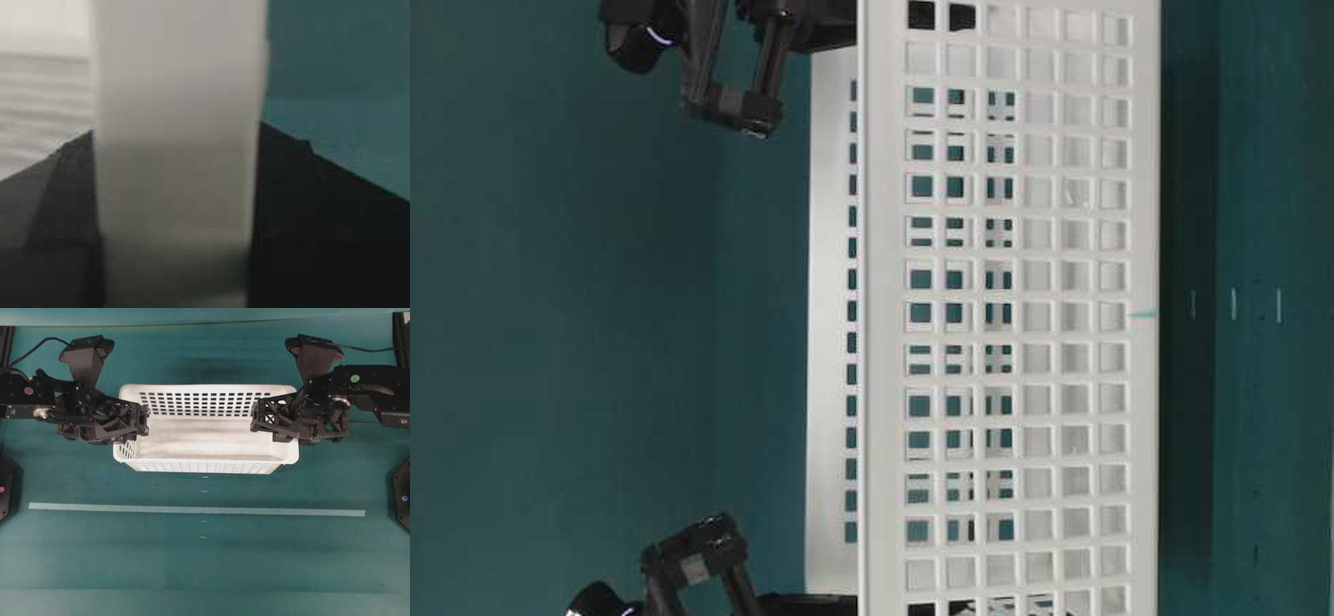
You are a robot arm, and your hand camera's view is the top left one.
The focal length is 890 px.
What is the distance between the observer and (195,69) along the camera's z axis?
0.306 feet

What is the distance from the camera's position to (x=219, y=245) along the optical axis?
101 millimetres

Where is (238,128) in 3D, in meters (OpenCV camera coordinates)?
(0.003, -0.003, 0.096)

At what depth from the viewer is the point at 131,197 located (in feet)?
0.327

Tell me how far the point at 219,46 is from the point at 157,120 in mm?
11

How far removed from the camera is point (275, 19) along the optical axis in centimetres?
24.1

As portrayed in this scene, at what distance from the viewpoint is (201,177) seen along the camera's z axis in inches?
3.86

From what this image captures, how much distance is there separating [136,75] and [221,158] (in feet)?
0.043

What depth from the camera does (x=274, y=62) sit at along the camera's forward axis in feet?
0.812

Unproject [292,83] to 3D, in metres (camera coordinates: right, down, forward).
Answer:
(0.024, -0.020, 0.250)

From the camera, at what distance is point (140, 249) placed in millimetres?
103

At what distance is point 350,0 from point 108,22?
154mm

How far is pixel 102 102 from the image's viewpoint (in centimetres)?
9.6

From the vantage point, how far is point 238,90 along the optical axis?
9.4 centimetres

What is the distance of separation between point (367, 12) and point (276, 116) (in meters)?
0.040

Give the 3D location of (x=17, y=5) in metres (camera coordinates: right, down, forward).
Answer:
(-0.048, -0.038, 0.225)
